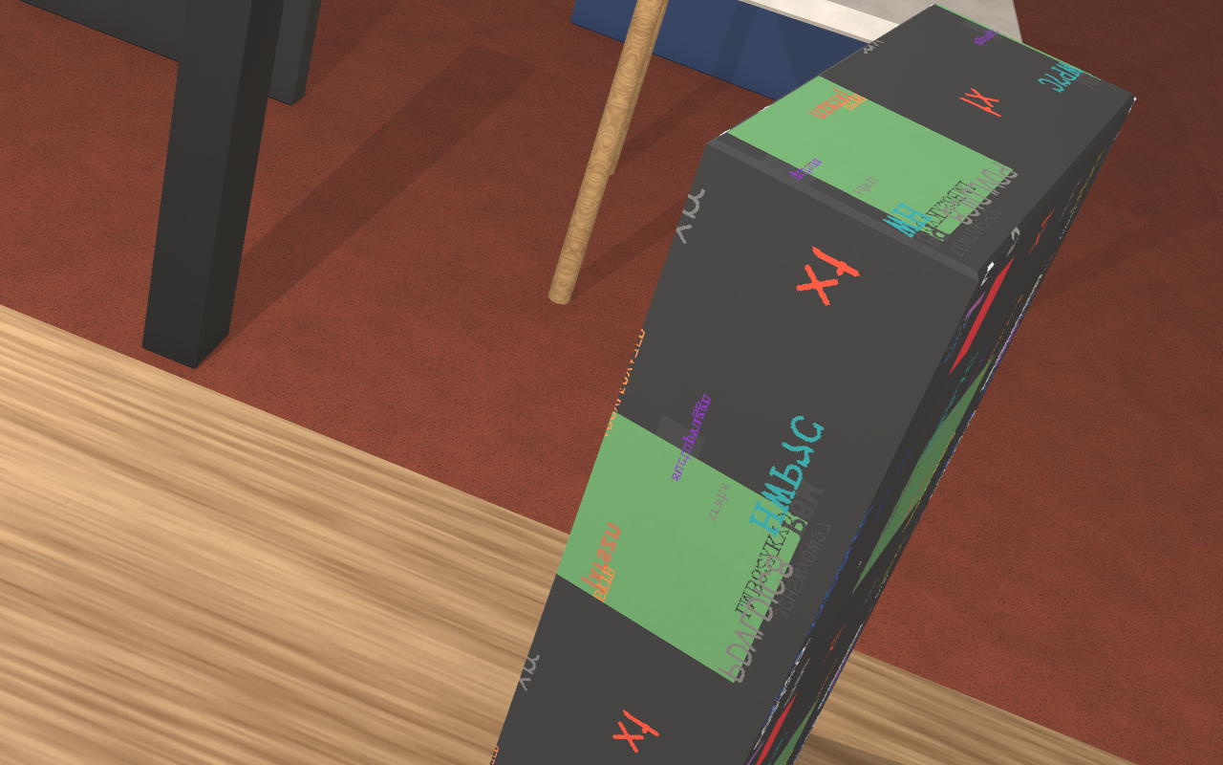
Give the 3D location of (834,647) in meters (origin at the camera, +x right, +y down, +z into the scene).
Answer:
(0.041, 0.049, 0.281)

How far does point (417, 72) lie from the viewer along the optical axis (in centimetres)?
229.5

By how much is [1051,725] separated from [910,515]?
1314 mm

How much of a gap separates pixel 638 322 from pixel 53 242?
683 mm

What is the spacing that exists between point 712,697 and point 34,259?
1.568 m

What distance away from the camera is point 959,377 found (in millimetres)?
228

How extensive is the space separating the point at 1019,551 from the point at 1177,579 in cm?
20.2

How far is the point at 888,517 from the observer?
241 mm

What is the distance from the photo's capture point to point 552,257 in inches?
77.31

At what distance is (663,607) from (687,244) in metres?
0.058

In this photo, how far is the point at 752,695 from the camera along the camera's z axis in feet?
0.748

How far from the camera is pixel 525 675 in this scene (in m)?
0.250

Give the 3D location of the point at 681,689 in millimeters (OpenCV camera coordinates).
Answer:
(11, 47, 234)

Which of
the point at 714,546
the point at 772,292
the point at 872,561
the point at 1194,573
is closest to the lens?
the point at 772,292

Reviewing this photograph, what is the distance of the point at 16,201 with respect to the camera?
1733 mm

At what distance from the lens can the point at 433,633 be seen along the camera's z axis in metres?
0.357

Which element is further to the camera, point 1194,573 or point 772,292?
point 1194,573

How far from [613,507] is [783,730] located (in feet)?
0.228

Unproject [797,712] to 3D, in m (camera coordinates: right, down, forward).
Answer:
(0.034, 0.060, 0.280)

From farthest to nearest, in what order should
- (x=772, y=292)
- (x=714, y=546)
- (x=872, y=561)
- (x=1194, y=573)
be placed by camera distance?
(x=1194, y=573) → (x=872, y=561) → (x=714, y=546) → (x=772, y=292)

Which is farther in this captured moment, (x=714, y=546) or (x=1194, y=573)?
(x=1194, y=573)

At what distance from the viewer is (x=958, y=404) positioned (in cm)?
25.1

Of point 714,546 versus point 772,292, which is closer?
point 772,292
